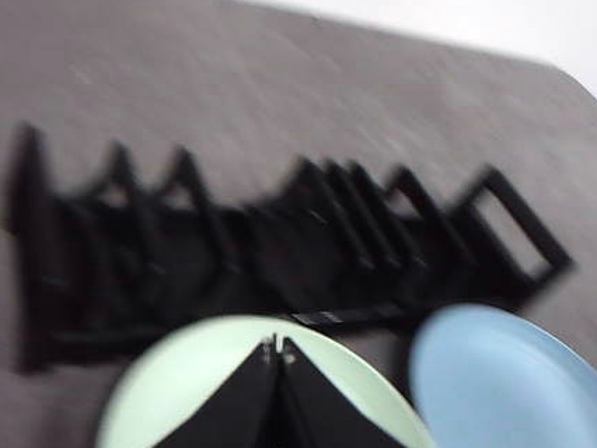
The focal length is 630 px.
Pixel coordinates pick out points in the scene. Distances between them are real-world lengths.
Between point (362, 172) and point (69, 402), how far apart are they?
26.1cm

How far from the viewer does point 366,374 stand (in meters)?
0.411

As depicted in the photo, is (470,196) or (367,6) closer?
(470,196)

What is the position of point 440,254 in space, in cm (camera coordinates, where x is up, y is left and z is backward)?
(-2.3, -10.8, -49.0)

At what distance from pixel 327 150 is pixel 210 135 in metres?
0.121

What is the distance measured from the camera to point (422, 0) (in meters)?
0.938

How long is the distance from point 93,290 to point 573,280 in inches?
18.50

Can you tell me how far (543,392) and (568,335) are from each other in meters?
0.088

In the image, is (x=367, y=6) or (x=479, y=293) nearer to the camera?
(x=479, y=293)

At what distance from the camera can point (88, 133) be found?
0.504 metres

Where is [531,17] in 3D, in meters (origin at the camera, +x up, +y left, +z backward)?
(0.331, -0.373, -1.041)

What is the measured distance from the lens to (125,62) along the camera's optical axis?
0.601 metres

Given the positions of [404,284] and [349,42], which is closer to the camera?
[404,284]

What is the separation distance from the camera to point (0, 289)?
0.370 m

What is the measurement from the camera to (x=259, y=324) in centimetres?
40.5

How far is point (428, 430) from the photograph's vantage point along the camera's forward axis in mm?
422

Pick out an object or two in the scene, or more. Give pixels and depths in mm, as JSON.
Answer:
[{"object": "blue plate", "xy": [512, 399], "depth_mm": 478}, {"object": "rack", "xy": [266, 245], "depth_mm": 466}]

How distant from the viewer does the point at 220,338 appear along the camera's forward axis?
38.8 centimetres
